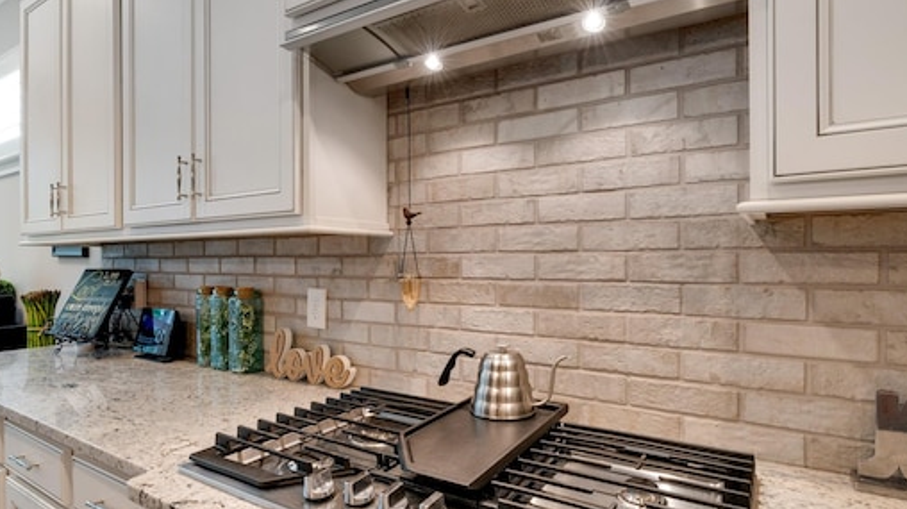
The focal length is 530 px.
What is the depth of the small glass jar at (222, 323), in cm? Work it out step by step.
Endpoints: (221, 286), (217, 369)
Real size ≈ 31.1 cm
Apparent size = √((221 - 217)² + (369 - 286)²) = 83 px
Depth = focal length · real size / apparent size = 530 · 31.1 / 83 = 198.6 cm
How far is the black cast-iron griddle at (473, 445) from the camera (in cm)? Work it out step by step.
Endpoints: (420, 477), (562, 403)
Real size ≈ 30.9 cm
Apparent size = √((562 - 420)² + (477 - 403)²) = 160 px
Depth = focal length · real size / apparent size = 530 · 30.9 / 160 = 102.4 cm
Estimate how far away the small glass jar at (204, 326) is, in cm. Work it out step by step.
Endpoints: (204, 286), (201, 365)
Real size ≈ 30.7 cm
Apparent size = √((204 - 201)² + (365 - 286)²) = 79 px
Depth = focal length · real size / apparent size = 530 · 30.7 / 79 = 206.0 cm
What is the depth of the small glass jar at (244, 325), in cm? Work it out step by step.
Endpoints: (246, 287), (246, 373)
Real size ≈ 30.9 cm
Apparent size = 373 - 287 = 86 px
Depth = focal length · real size / apparent size = 530 · 30.9 / 86 = 190.4 cm
